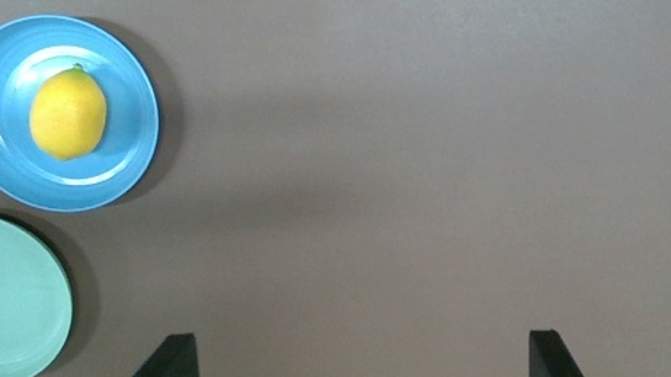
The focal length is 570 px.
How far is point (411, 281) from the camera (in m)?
0.627
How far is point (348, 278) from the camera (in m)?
0.625
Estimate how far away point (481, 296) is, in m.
0.632
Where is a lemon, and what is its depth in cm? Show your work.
Location: (70, 106)
Edges: (49, 79), (86, 153)
Size in the image = √((86 - 49)² + (153 - 79)²) = 83 px
Actual size ≈ 7.7 cm
Distance = focal length · actual size / size in the image = 570 · 7.7 / 83 = 52.9 cm
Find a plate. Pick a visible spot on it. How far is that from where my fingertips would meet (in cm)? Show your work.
Where the fingertips would meet: pixel (365, 339), depth ≈ 16.4 cm
Plate: pixel (22, 53), depth ≈ 56.7 cm
Forward = object depth - fingertip depth = 56.7 - 16.4 = 40.3 cm
Right of the fingertips ≈ -37.5 cm
Down from the fingertips ≈ -14.3 cm
Distance = √(forward² + right² + down²) = √(40.3² + (-37.5)² + (-14.3)²) = 56.9 cm
